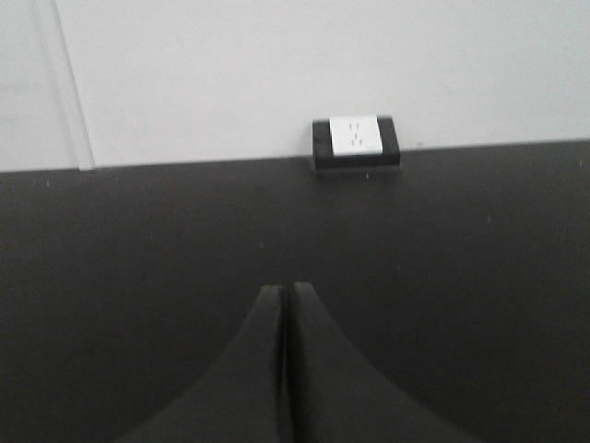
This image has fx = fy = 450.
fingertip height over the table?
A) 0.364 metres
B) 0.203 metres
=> B)
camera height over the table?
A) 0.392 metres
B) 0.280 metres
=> B)
